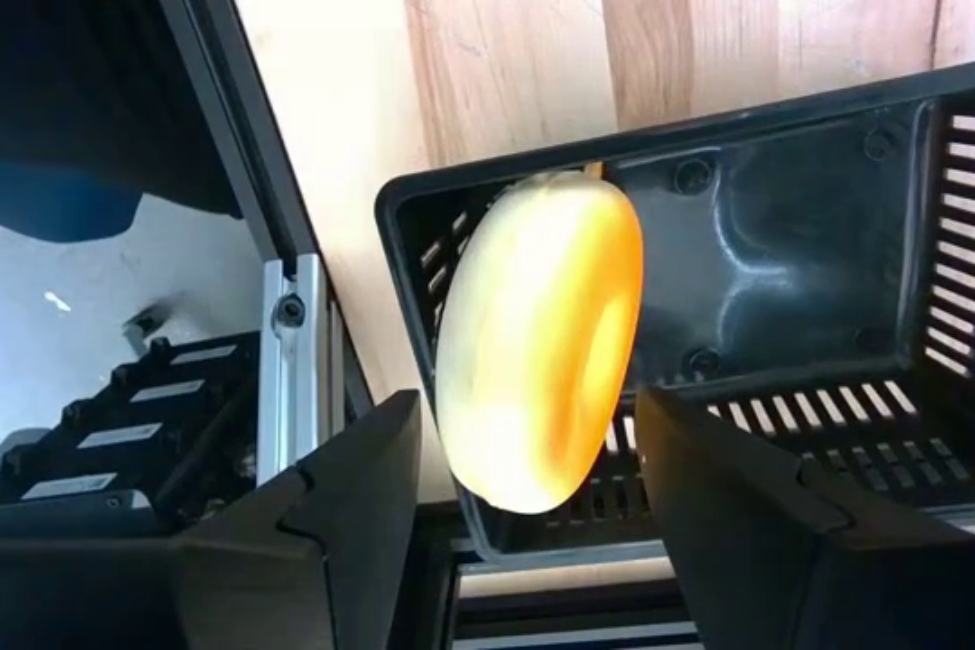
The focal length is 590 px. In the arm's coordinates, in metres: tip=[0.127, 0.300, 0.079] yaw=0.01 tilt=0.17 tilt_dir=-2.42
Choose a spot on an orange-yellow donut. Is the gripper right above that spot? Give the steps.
Orange-yellow donut: at (544, 334)
Spot straight below the gripper: (545, 368)
Gap right in the picture ≈ -0.001 m
Gap up in the picture ≈ 0.006 m
Picture right, in the arm's axes = (cos(yaw), sin(yaw)) = (cos(0.01), sin(0.01)) = (1.000, 0.010)
Picture up, in the arm's axes = (-sin(yaw), cos(yaw)) = (-0.010, 1.000)
Move = gap right · picture right + gap up · picture up = -0.001 · (1.000, 0.010) + 0.006 · (-0.010, 1.000) = (-0.001, 0.006) m
New position = tip + move = (0.127, 0.300) + (-0.001, 0.006) = (0.126, 0.306) m
Length of the move = √((-0.001)² + 0.006²) = 0.006 m
Lined up (within 0.02 m)? 0.006 < 0.02, so yes
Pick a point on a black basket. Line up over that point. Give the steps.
Black basket: at (813, 271)
Spot straight below the gripper: (545, 368)
Gap right in the picture ≈ 0.081 m
Gap up in the picture ≈ -0.002 m
Picture right, in the arm's axes = (cos(yaw), sin(yaw)) = (cos(0.01), sin(0.01)) = (1.000, 0.010)
Picture up, in the arm's axes = (-sin(yaw), cos(yaw)) = (-0.010, 1.000)
Move = gap right · picture right + gap up · picture up = 0.081 · (1.000, 0.010) + (-0.002) · (-0.010, 1.000) = (0.081, -0.001) m
New position = tip + move = (0.127, 0.300) + (0.081, -0.001) = (0.208, 0.299) m
Length of the move = √(0.081² + (-0.001)²) = 0.081 m
Lined up before the move (within 0.02 m)? 0.081 ≥ 0.02, so no
